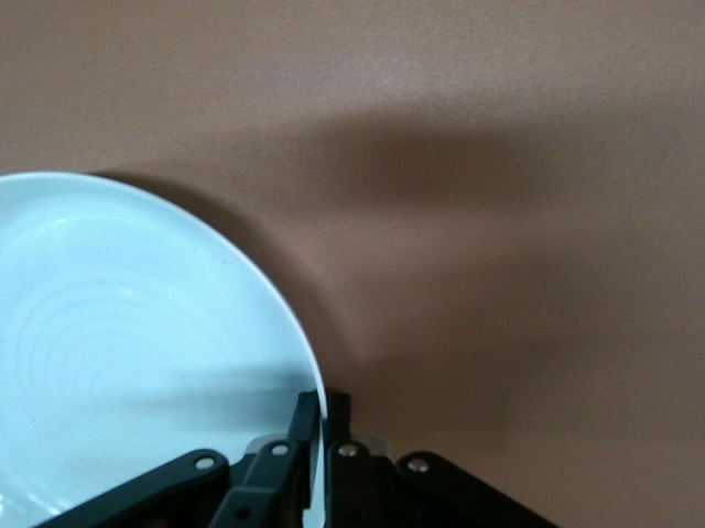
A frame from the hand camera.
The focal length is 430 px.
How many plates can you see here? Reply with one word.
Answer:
One
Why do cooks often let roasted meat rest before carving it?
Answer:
Resting helps the meat hold on to its juices when it is cut.
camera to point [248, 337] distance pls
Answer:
Somewhere near 15.3 centimetres.
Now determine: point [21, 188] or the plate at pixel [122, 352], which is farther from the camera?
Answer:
The plate at pixel [122, 352] is further away.
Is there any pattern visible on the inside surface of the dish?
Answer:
Yes, it has faint concentric rings on its inner surface.
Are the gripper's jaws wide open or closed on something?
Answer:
Closed on the plate's rim
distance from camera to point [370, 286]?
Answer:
It's roughly 14.3 centimetres from the lens.
